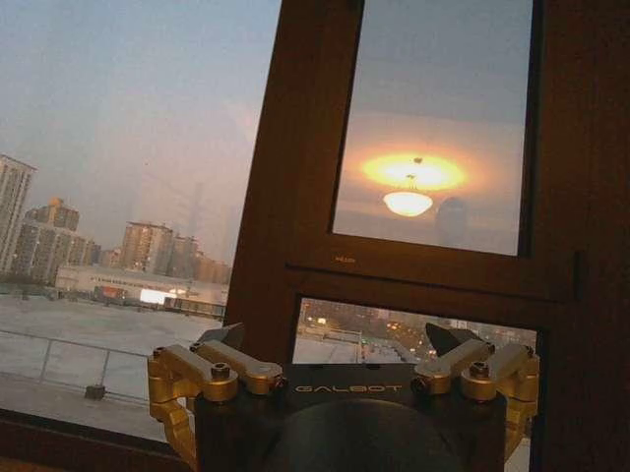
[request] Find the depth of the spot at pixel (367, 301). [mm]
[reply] 601mm
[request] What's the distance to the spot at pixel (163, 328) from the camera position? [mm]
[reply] 665mm
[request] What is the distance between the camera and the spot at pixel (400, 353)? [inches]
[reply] 23.5in
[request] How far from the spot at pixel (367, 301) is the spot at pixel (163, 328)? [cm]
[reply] 35.2cm
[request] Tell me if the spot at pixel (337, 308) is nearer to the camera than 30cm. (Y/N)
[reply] N
